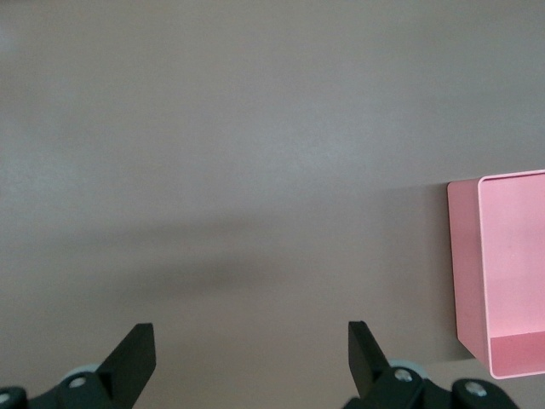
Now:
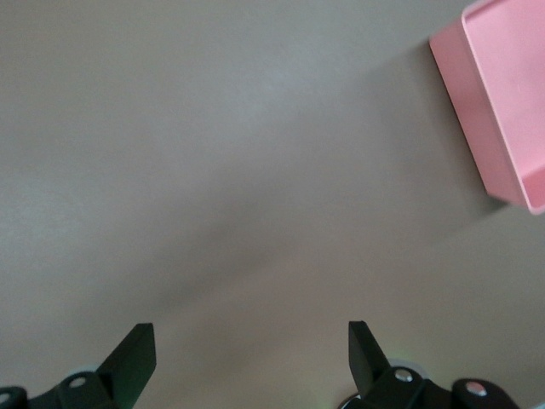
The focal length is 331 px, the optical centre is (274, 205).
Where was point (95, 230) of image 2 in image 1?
[91, 227]
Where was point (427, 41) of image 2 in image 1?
[446, 185]
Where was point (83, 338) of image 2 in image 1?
[28, 323]
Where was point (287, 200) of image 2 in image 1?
[273, 271]
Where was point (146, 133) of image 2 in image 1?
[176, 163]
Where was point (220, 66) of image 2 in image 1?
[263, 134]
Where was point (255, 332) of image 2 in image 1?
[193, 385]
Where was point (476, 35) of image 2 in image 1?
[487, 196]
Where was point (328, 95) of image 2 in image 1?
[345, 194]
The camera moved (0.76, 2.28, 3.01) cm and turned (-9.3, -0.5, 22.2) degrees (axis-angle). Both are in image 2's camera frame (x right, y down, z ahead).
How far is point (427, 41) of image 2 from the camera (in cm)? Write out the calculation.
In image 1: (446, 185)
Lens distortion: small
Corrected for the turn = (446, 185) rotated by (9.3, 0.5, -22.2) degrees = (425, 63)
Shift in y = 63 − 41 = 22 px
Pixels from centre = 63 − 205 = -142 px
Depth = (focal length × move down − pixels from centre × move ahead) / shift = (331 × 2.28 − (-142) × 3.01) / 22 = (754.68 − (-427.42)) / 22 = 1182.1 / 22 = 53.7 cm
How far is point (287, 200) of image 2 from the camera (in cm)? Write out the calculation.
In image 1: (273, 271)
Lens distortion: small
Corrected for the turn = (273, 271) rotated by (9.3, 0.5, -22.2) degrees = (290, 213)
Shift in y = 213 − 200 = 13 px
Pixels from centre = 213 − 205 = 8 px
Depth = (focal length × move down − pixels from centre × move ahead) / shift = (331 × 2.28 − 8 × 3.01) / 13 = (754.68 − 24.08) / 13 = 730.6 / 13 = 56.2 cm
